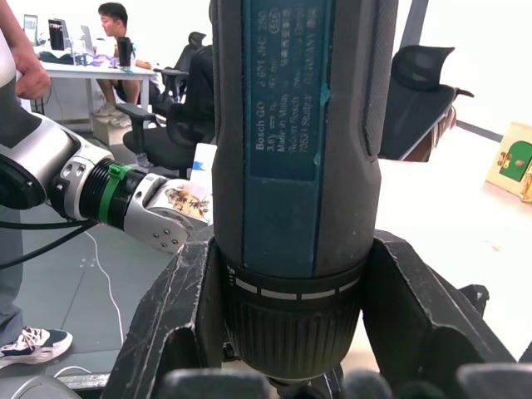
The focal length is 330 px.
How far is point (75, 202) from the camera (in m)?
0.272
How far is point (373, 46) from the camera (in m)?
0.060
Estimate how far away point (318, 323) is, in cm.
7.5
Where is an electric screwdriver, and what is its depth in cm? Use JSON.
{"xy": [302, 66], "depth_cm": 5.8}
